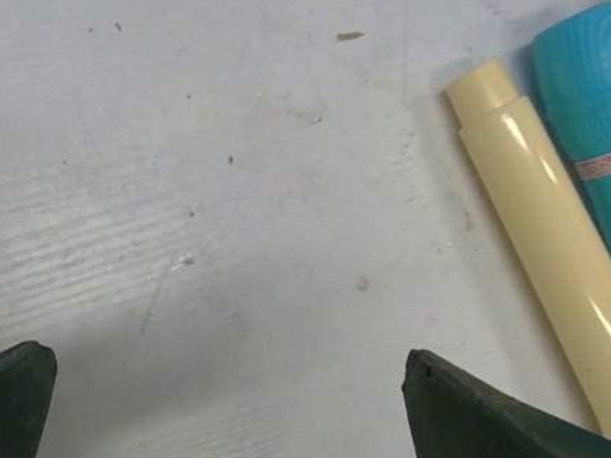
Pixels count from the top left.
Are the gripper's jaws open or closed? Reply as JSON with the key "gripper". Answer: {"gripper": "open"}
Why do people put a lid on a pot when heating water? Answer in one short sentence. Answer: A lid keeps heat in, so the water boils sooner.
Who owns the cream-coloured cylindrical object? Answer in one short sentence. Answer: I can't tell from the photo who owns it.
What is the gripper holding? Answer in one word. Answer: Nothing
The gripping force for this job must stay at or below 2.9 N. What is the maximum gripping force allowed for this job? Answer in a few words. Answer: 2.9 N
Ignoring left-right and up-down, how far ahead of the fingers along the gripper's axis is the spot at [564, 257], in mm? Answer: 94 millimeters
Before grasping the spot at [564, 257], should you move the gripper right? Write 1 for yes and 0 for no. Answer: 1
